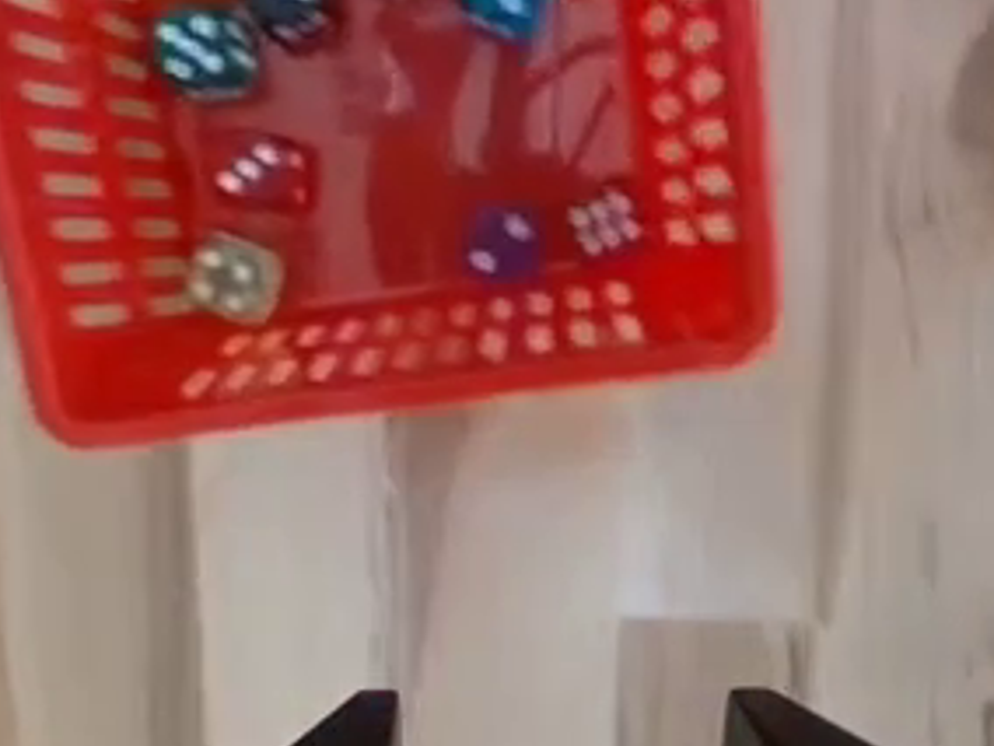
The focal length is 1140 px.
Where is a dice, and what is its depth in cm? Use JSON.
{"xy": [232, 288], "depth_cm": 21.1}
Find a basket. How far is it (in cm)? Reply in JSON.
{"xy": [453, 120], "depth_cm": 21.2}
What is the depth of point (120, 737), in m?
0.253
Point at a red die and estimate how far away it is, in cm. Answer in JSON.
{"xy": [257, 166], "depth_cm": 20.8}
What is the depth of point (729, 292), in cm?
16.8
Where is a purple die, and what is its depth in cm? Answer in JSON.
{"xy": [505, 236], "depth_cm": 20.5}
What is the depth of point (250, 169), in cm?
20.8
